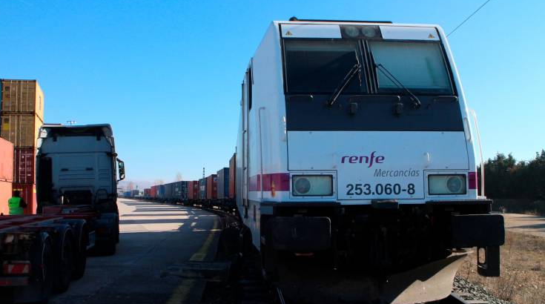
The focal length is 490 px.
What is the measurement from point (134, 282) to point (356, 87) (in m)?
5.27

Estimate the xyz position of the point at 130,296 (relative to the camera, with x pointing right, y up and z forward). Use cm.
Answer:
(-211, -214, 713)

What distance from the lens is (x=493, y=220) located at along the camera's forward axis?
4794mm

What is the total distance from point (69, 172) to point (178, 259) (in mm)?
4147

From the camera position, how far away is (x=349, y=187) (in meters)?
4.87

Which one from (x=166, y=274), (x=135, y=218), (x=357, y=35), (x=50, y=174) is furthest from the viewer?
(x=135, y=218)

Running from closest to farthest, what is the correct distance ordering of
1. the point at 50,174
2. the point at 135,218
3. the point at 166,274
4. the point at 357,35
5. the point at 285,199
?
the point at 285,199 < the point at 357,35 < the point at 166,274 < the point at 50,174 < the point at 135,218

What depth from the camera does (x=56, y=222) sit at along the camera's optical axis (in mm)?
8097

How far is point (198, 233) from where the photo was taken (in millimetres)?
17404

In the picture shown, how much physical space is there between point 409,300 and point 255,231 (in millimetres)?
1918

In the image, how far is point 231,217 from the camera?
25606 mm

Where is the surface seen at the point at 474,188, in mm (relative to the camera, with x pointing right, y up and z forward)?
(2061, -376, 5078)

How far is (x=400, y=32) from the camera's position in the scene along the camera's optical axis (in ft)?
18.6

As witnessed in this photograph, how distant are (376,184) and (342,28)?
73.8 inches

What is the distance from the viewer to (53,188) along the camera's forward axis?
1252 cm

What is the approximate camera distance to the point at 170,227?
20550 millimetres

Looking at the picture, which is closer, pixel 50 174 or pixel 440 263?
pixel 440 263

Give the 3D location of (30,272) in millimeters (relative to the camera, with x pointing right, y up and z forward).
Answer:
(-3083, -1537, 6069)

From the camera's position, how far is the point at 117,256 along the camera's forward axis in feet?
38.1

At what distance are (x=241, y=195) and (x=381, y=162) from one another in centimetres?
411

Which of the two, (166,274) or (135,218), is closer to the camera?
(166,274)

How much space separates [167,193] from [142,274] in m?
62.7

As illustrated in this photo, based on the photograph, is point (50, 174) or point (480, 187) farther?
point (50, 174)
